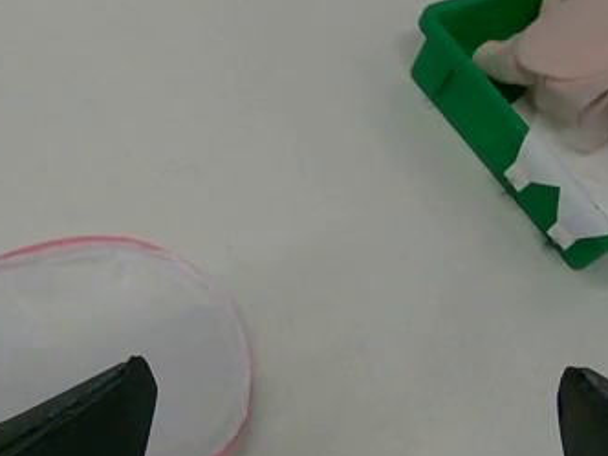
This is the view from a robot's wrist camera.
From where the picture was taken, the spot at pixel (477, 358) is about 48.0 centimetres away.
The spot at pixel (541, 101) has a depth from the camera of 57.7 centimetres.
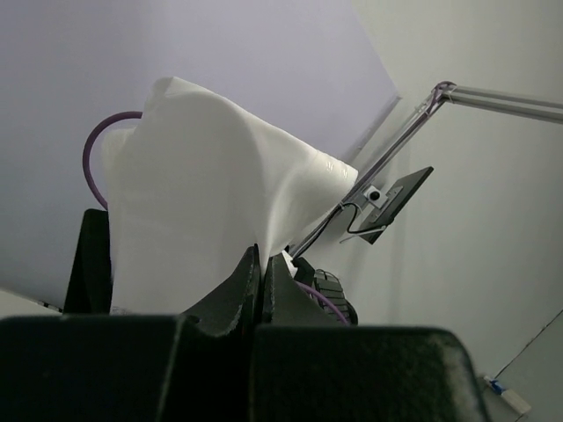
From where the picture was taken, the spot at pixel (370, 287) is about 117.8 centimetres away.
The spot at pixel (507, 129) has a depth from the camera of 113.4 centimetres.
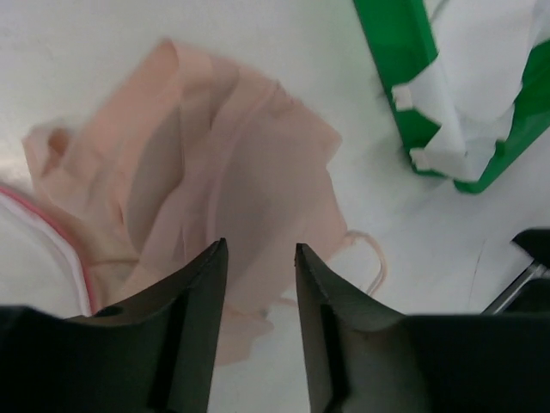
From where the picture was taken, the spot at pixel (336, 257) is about 28.7 centimetres away.
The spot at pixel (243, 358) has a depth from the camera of 25.3 centimetres.
